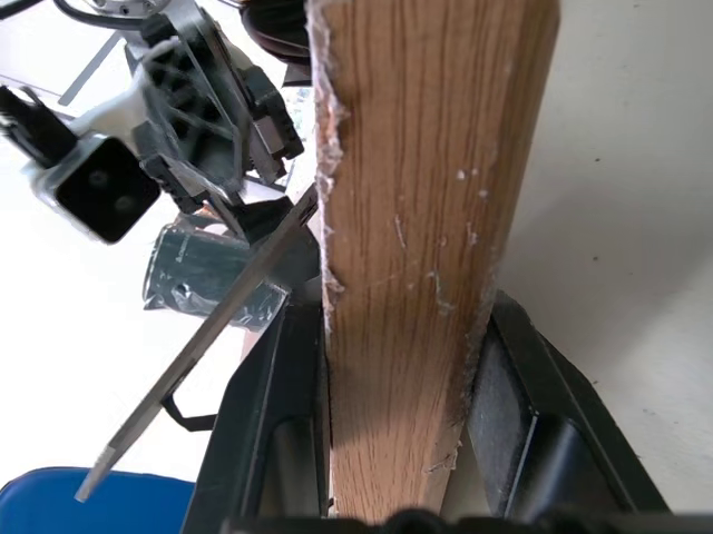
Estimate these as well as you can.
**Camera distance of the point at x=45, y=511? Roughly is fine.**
30 centimeters

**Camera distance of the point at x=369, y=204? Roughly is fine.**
6 centimeters

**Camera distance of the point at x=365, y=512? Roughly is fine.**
11 centimeters

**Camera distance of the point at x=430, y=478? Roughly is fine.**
10 centimeters

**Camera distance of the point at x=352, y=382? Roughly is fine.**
8 centimeters

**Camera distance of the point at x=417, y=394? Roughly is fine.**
8 centimeters

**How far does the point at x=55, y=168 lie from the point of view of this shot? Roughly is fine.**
19 centimeters

